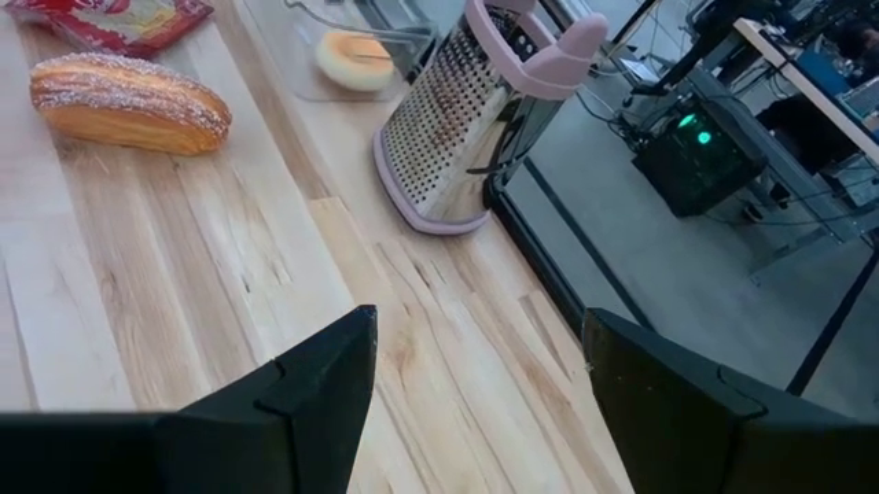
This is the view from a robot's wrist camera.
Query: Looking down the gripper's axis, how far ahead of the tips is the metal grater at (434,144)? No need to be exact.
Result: About 0.34 m along the axis.
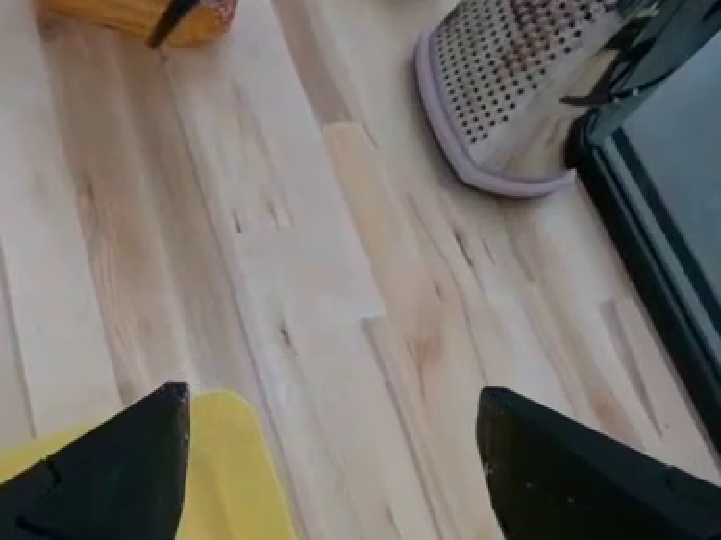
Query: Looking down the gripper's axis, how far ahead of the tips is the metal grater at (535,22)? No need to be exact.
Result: About 0.33 m along the axis.
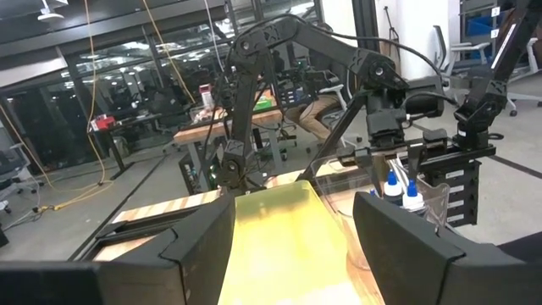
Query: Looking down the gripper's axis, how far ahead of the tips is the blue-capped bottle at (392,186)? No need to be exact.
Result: About 0.31 m along the axis.
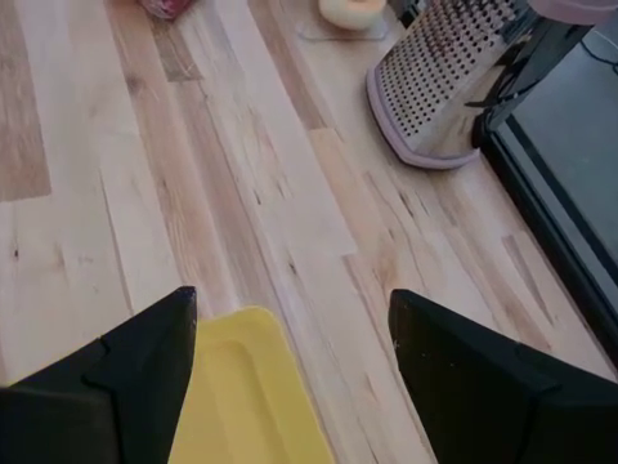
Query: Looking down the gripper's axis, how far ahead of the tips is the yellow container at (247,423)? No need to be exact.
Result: About 0.15 m along the axis.
